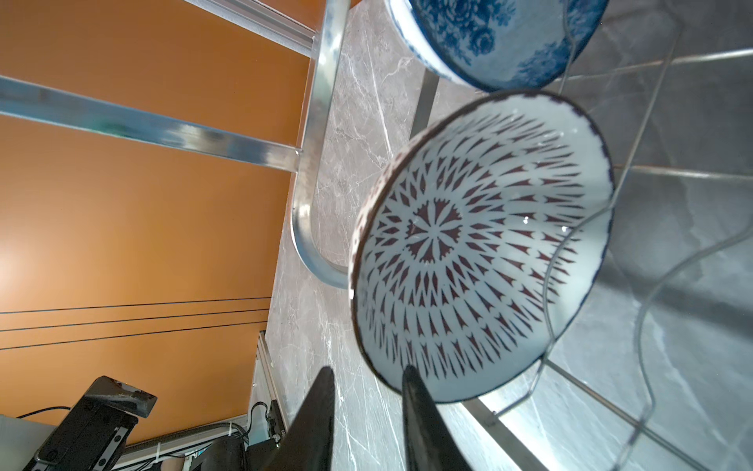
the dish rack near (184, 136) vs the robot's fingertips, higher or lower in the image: Higher
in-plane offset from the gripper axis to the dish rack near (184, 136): Left by 3 inches, up by 3 inches
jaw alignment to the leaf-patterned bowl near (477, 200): Right by 2 inches, up by 2 inches
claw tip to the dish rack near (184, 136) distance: 5 inches
